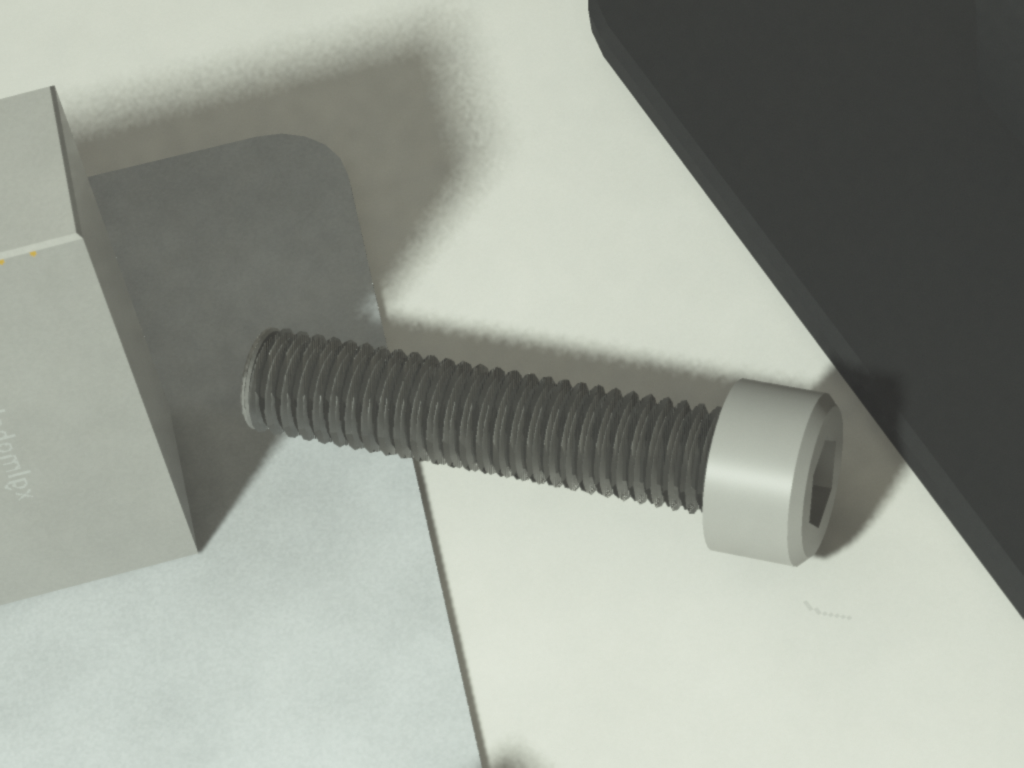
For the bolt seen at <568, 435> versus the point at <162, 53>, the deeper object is the point at <162, 53>.
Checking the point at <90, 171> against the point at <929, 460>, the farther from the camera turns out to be the point at <90, 171>.
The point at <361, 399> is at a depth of 22.3 inches.
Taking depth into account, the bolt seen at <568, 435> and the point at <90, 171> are 5.6 inches apart.
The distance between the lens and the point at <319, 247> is 24.5 inches.
